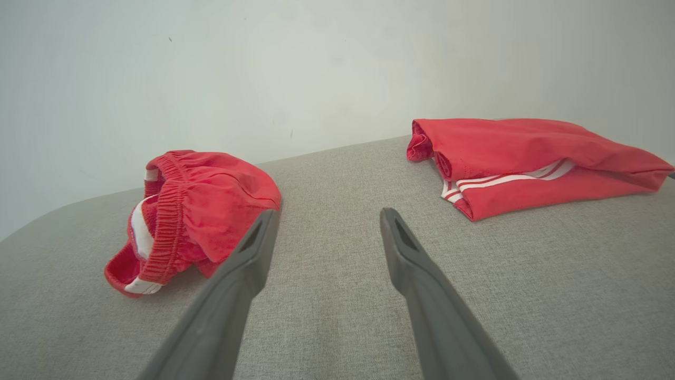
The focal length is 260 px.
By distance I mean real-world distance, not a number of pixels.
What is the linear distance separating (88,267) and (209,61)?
45.2 centimetres

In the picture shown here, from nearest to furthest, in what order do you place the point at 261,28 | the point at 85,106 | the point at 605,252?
the point at 605,252
the point at 261,28
the point at 85,106

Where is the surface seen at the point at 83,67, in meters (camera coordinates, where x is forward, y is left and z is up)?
(0.534, 0.563, 0.312)

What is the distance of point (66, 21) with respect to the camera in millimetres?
486

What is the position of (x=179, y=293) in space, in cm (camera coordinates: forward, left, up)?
(22.6, 14.2, -7.5)

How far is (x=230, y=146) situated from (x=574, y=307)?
659 mm

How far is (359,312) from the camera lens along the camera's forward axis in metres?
0.185

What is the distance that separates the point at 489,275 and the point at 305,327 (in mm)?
139

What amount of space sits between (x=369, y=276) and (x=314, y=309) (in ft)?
0.165

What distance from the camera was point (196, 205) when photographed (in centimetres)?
20.2

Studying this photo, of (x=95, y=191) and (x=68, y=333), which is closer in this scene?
(x=68, y=333)

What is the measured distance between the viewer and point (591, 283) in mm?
168

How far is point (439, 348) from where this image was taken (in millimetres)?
60

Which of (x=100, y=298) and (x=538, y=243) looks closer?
(x=538, y=243)

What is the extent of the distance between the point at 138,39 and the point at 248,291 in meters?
0.687

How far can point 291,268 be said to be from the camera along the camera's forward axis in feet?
0.737

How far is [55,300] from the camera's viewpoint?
252 mm

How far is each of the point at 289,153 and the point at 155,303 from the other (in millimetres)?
468

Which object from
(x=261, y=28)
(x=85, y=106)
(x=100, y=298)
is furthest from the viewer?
(x=85, y=106)

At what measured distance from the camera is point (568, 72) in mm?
531

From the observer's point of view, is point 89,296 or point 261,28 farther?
point 261,28

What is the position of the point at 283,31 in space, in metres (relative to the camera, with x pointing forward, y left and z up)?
(0.504, 0.108, 0.352)

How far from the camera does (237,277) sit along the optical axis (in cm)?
7.6
